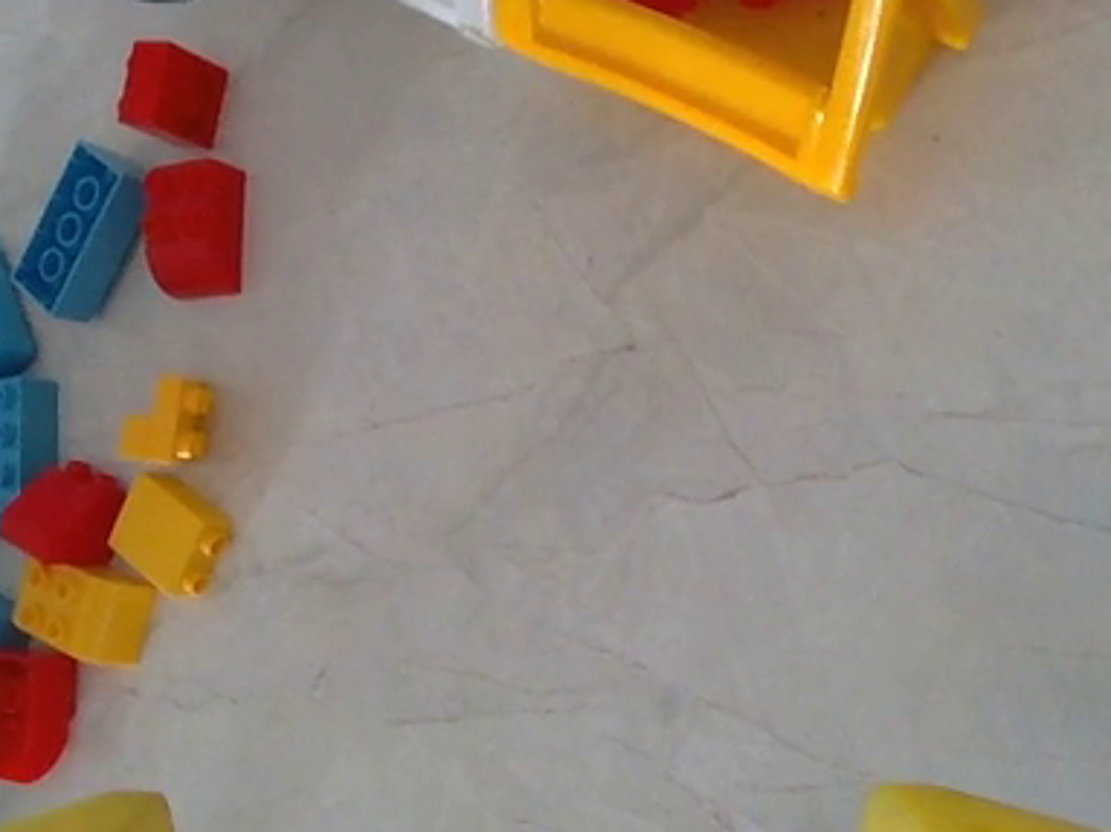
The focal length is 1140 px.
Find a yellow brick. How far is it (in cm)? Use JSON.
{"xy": [169, 531], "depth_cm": 41.3}
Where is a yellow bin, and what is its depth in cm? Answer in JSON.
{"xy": [787, 82], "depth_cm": 28.4}
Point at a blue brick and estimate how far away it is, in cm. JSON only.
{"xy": [85, 233], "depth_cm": 44.2}
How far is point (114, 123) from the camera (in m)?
0.469
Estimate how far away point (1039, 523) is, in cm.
28.8
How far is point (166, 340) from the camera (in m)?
0.443
